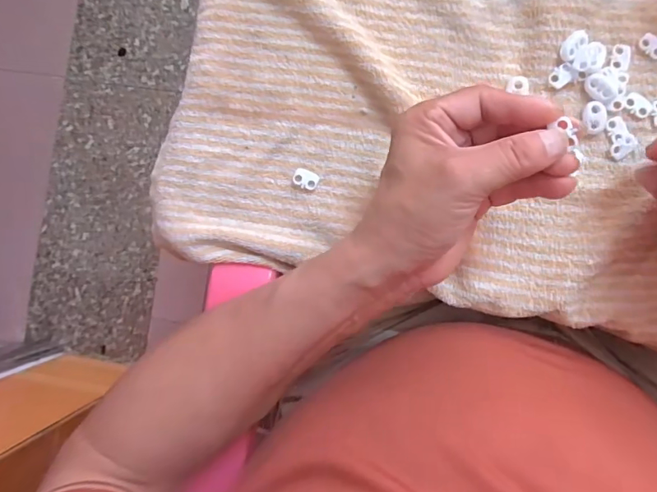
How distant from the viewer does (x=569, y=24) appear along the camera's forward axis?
294mm

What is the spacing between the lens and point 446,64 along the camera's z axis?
32.2 centimetres

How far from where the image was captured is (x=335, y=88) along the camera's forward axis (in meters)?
0.336

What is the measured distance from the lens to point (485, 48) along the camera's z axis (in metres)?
0.316

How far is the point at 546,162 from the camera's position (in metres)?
0.226

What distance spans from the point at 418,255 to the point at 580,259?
13.4cm

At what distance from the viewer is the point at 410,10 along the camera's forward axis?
32.4 cm

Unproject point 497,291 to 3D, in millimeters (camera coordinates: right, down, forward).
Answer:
(116, 30, 321)

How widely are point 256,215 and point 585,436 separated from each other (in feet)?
0.816

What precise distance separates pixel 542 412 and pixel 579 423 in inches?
0.81

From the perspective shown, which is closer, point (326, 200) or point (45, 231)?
point (326, 200)

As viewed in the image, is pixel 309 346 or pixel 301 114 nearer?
pixel 309 346

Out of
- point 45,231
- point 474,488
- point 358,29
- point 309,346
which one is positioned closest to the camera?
point 474,488

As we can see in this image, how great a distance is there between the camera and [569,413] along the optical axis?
0.267 metres

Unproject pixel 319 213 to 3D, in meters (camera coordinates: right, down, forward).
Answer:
(-0.006, -0.024, 0.339)

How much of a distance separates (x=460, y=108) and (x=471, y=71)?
92 millimetres

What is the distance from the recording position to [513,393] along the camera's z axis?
0.276 m

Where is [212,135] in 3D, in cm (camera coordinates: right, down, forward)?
(-8.7, -8.4, 35.4)

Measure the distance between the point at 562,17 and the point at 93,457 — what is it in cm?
40.7

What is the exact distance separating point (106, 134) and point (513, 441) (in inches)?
35.91

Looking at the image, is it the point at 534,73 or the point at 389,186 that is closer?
the point at 389,186

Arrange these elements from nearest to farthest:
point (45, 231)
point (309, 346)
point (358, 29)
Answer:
1. point (309, 346)
2. point (358, 29)
3. point (45, 231)

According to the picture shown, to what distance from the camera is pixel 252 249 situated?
0.343 m
